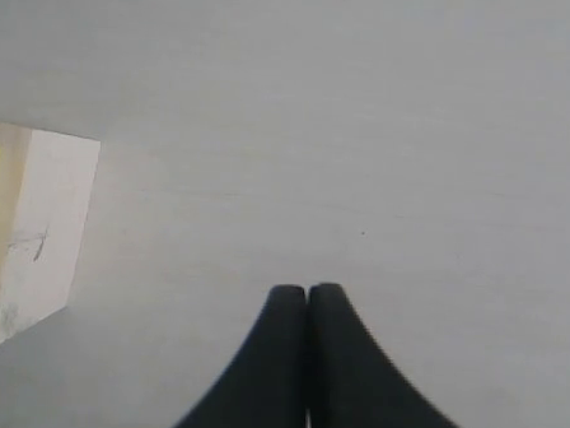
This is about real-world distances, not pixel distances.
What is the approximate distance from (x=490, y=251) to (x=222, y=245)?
5.06 inches

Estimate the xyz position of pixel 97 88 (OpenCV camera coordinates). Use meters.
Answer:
(-0.091, -0.061, 0.302)

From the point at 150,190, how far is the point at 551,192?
0.630 ft

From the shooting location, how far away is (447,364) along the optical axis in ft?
1.004

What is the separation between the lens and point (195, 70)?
30.0 cm

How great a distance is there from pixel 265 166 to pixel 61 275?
0.105 meters

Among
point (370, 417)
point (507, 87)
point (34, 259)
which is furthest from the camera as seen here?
point (507, 87)

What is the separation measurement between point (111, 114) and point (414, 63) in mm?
148

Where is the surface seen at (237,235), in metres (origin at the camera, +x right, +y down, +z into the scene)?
(-0.023, 0.010, 0.305)

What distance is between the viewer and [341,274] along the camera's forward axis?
304mm

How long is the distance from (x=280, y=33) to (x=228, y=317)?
0.139 metres

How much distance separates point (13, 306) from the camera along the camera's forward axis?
0.245 metres

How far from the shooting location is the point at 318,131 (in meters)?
0.300

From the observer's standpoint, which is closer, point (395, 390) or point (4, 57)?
point (395, 390)

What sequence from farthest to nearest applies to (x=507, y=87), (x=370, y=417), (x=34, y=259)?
1. (x=507, y=87)
2. (x=34, y=259)
3. (x=370, y=417)

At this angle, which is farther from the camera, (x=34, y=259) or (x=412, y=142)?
(x=412, y=142)

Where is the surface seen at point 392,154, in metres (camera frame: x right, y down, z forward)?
(0.052, -0.028, 0.300)

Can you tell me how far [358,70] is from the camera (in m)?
0.298

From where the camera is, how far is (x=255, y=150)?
0.302 m

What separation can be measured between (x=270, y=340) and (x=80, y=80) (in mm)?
243

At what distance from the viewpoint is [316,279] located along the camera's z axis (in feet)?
1.000

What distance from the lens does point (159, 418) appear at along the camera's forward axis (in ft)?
1.022

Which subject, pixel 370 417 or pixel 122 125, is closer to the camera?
pixel 370 417
